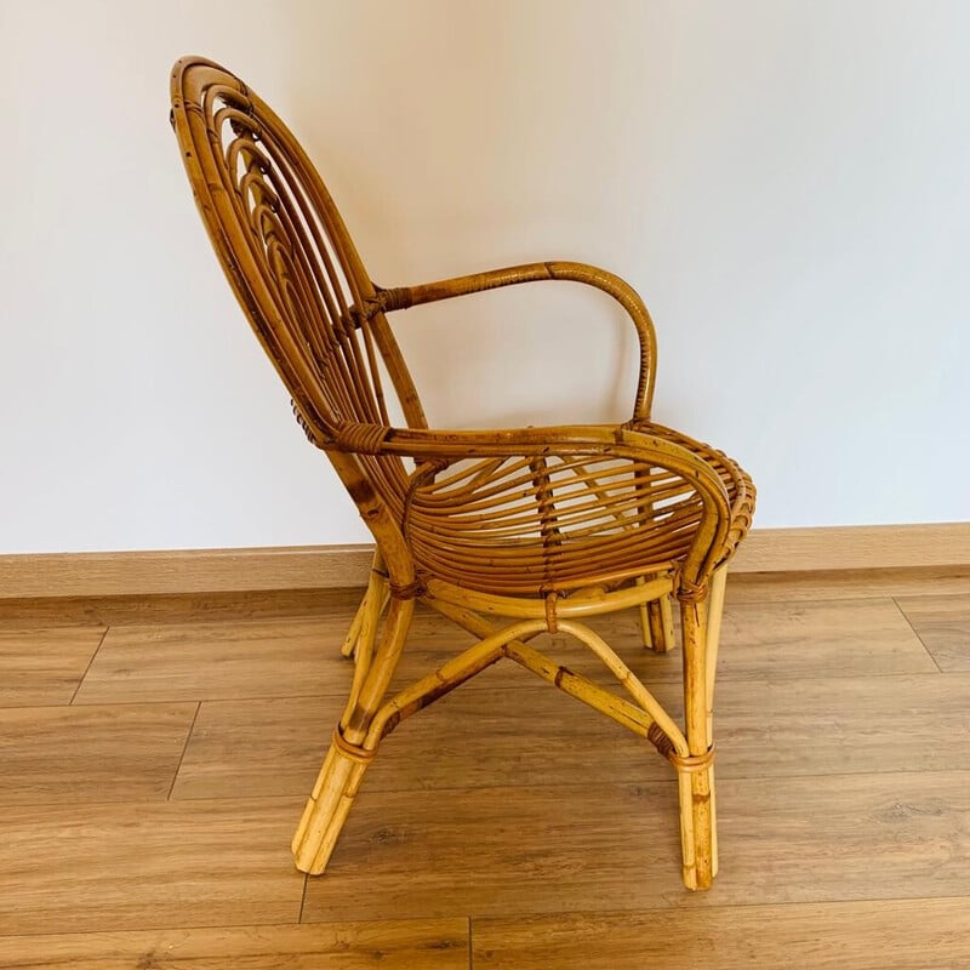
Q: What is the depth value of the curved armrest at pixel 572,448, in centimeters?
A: 151.2 cm
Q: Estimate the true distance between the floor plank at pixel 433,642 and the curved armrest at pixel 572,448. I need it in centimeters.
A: 79.0 cm
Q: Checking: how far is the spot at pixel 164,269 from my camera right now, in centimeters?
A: 203.1 cm
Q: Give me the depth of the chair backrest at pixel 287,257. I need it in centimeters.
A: 167.7 cm
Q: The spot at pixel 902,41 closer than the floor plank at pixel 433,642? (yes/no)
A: yes
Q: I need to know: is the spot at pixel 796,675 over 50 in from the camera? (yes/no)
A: yes
